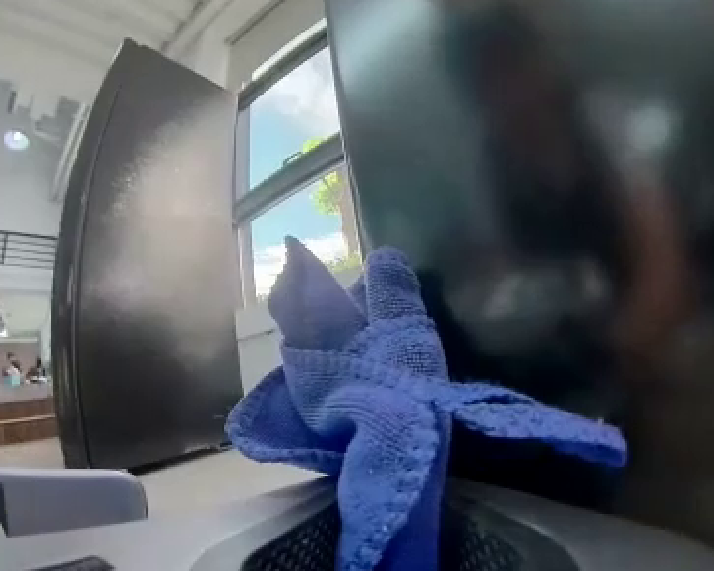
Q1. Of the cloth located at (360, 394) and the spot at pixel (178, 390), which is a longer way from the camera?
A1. The spot at pixel (178, 390), by depth.

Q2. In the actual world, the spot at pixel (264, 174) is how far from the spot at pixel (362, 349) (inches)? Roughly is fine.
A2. It comes to 67 in.

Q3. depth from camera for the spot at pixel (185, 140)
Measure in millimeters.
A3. 732 mm.

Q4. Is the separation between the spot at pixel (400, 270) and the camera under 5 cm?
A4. no

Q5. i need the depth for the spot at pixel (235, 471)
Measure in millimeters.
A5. Looks like 449 mm.

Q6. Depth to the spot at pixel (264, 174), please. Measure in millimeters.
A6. The camera is 1594 mm from the spot at pixel (264, 174).

